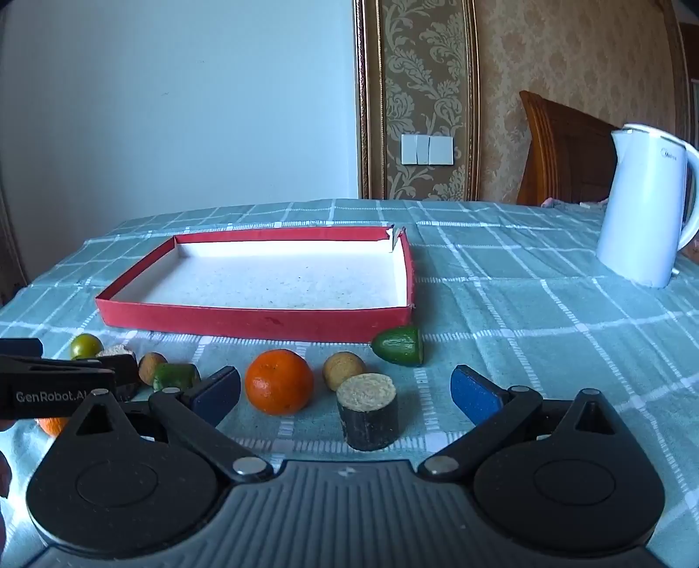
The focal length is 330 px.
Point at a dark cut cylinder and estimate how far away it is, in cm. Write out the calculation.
Pixel: (367, 401)
Edges: (339, 415), (397, 408)
Size in the image = sqrt((397 - 339)**2 + (415 - 408)**2) = 58 px
Real size ~ 3.2 cm
Distance = focal length * real size / size in the image = 330 * 3.2 / 58 = 18.2 cm
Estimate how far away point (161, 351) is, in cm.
25.8
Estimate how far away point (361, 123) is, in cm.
80.7
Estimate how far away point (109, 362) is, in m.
0.144
